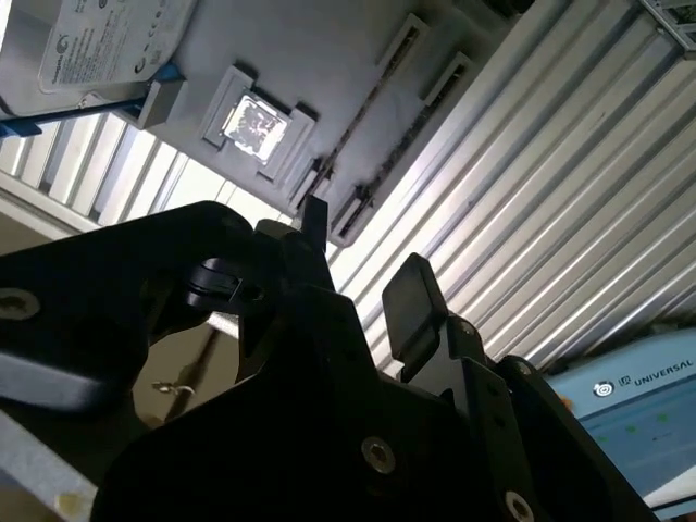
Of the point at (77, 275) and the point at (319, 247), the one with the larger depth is the point at (319, 247).
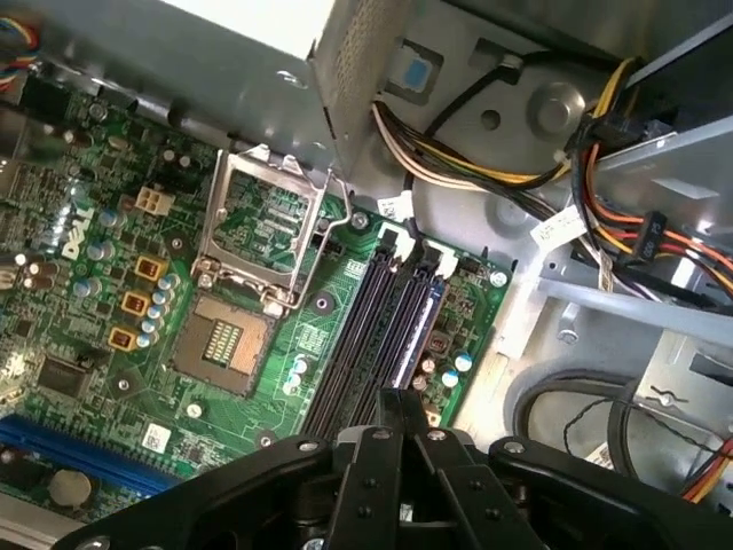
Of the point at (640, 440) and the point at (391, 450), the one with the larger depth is the point at (640, 440).
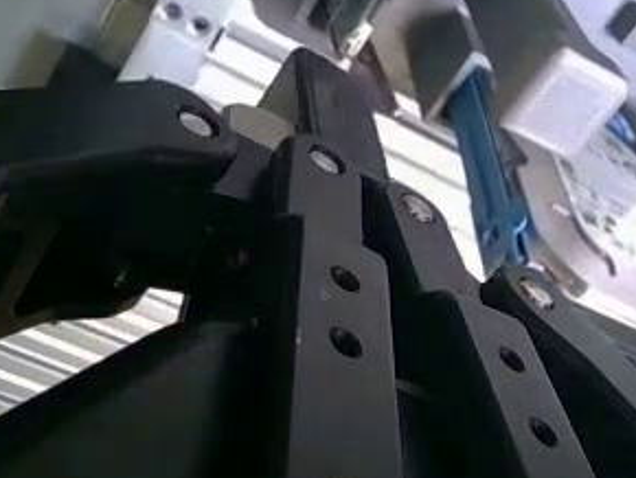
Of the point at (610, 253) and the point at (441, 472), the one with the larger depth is the point at (610, 253).
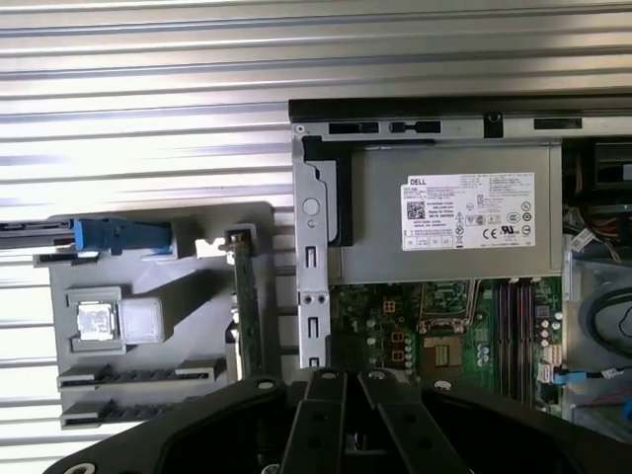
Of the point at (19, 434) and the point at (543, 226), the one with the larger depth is the point at (19, 434).
